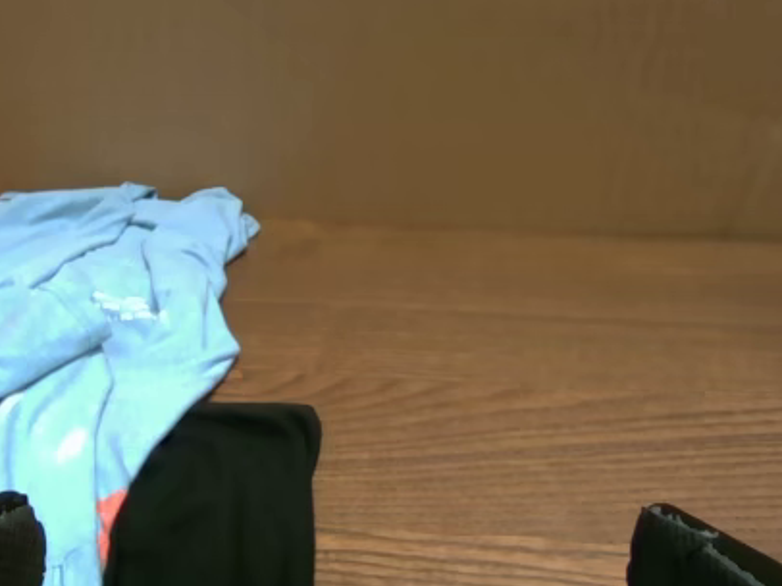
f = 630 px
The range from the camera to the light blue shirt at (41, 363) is 32.9 centimetres.
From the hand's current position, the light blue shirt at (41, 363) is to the left.
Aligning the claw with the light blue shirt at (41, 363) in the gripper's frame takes 15.6 centimetres left and 10.0 centimetres down.
